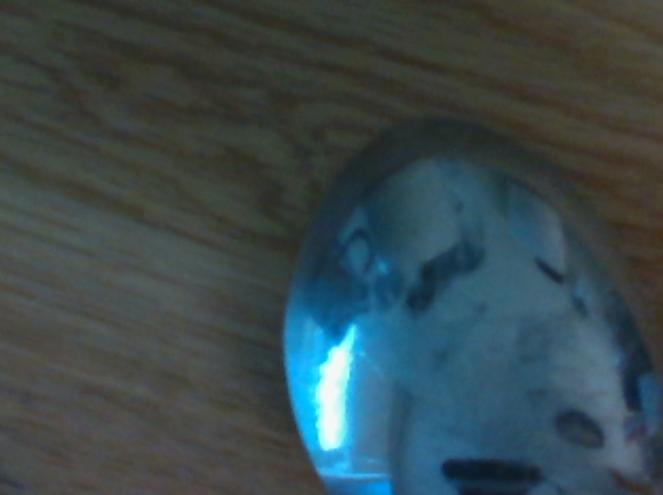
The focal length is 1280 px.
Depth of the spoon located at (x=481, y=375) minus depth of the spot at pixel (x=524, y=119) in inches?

-0.9 in.

